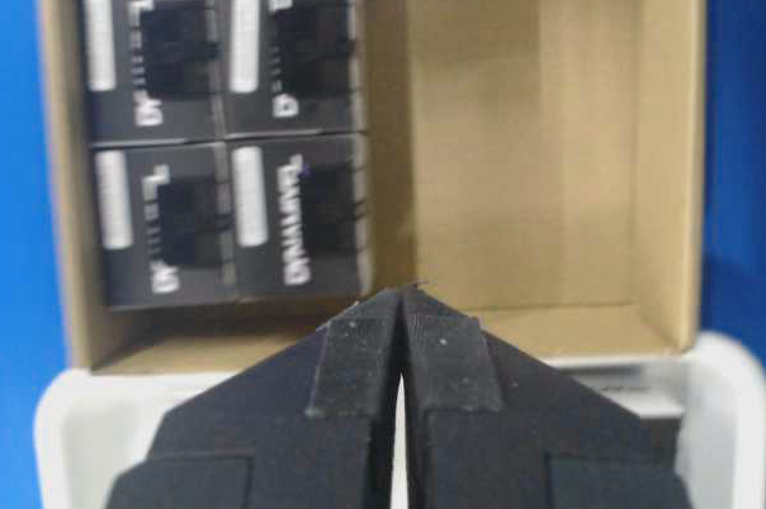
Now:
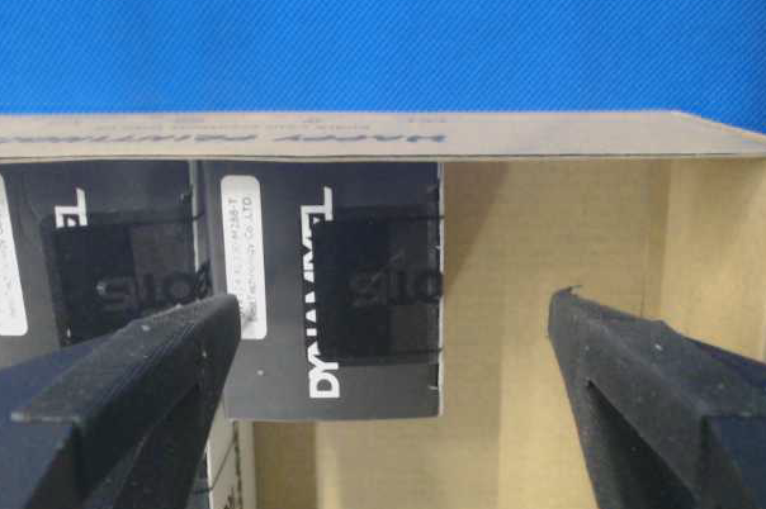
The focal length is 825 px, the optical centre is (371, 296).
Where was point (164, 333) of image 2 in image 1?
on the gripper
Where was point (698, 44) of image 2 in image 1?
out of view
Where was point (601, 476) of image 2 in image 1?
on the gripper
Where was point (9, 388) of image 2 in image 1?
on the gripper
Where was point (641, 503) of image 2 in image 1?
on the gripper
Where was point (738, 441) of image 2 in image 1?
on the gripper
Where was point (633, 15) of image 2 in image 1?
out of view
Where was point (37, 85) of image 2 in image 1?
out of view
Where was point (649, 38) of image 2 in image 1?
out of view
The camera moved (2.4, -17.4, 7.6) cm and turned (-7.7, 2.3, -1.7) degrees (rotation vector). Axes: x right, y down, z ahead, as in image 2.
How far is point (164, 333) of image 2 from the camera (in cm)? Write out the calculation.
Match in image 1: it moves with the camera, so can't triangulate
Estimated depth ≈ 12.6 cm
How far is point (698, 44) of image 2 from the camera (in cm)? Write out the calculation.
Match in image 1: out of view, so can't triangulate
Estimated depth ≈ 21.3 cm
